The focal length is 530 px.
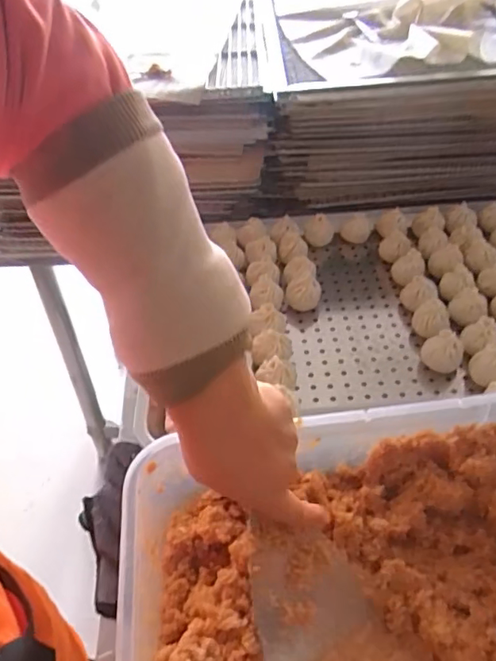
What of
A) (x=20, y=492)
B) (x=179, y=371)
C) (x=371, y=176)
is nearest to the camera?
(x=179, y=371)

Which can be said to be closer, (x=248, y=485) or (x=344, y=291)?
(x=248, y=485)

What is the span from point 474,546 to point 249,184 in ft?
1.755

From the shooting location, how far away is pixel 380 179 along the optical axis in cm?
78.5

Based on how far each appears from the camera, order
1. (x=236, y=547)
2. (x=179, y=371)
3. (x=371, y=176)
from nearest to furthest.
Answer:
(x=179, y=371) < (x=236, y=547) < (x=371, y=176)

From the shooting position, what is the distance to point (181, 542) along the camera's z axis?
0.429 meters

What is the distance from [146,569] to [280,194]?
0.574 meters

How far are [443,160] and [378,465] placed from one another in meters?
0.504

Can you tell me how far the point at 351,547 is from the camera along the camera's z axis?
413mm

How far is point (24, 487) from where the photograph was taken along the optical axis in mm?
1323

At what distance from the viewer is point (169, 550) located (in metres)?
0.429

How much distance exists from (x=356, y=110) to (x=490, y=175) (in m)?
0.238

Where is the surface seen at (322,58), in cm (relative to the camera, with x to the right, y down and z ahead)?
(10.4, -38.2, 74.6)

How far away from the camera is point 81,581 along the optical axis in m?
1.313

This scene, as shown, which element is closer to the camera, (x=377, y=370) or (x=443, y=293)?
(x=377, y=370)

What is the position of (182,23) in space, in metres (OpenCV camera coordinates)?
(-0.143, -0.673, 1.162)

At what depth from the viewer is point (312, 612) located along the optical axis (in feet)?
1.189

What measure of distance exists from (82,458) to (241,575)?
104.8cm

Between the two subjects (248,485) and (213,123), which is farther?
(213,123)

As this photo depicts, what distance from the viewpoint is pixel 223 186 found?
0.758 meters

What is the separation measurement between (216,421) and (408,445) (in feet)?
0.701

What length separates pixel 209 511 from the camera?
0.430 metres

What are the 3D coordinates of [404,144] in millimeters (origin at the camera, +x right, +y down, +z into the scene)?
(217, -259, 741)
